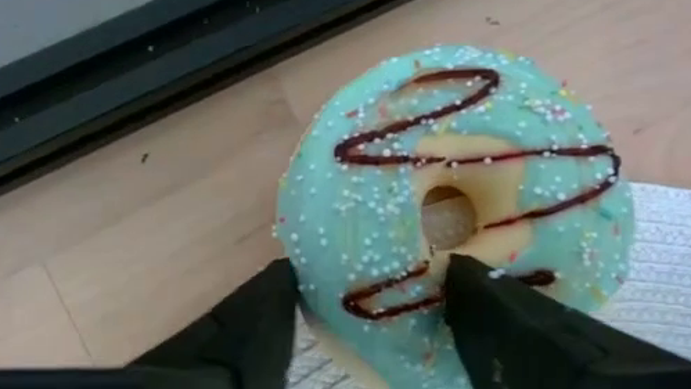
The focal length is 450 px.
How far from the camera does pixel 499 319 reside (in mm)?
79

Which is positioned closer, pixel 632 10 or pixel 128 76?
pixel 128 76

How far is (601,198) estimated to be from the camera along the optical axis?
0.10 m

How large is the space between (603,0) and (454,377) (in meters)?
0.12

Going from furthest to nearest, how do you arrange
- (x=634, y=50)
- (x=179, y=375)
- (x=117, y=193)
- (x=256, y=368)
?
1. (x=634, y=50)
2. (x=117, y=193)
3. (x=256, y=368)
4. (x=179, y=375)

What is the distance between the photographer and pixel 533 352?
0.07m

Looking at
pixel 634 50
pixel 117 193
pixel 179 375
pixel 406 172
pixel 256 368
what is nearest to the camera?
pixel 179 375

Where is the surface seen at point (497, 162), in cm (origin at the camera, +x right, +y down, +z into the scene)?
(3.1, -0.7, 9.3)

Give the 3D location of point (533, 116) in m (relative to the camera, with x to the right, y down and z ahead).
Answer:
(0.039, -0.016, 0.096)

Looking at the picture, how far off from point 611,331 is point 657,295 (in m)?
0.08

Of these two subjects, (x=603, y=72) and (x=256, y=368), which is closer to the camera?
(x=256, y=368)

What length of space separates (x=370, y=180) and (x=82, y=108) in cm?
7.1

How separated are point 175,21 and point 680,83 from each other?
14.5 cm

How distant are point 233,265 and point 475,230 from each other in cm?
6.1

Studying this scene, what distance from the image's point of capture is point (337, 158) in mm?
93

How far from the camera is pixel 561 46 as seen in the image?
0.437ft

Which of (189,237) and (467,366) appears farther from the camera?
(189,237)

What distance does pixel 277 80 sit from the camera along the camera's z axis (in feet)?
0.40

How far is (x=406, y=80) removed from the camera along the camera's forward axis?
0.10 m

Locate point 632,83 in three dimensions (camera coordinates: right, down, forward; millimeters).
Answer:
(85, -33, 135)

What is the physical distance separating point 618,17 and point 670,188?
53mm

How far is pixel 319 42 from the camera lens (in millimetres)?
125

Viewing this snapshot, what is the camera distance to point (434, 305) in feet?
0.30
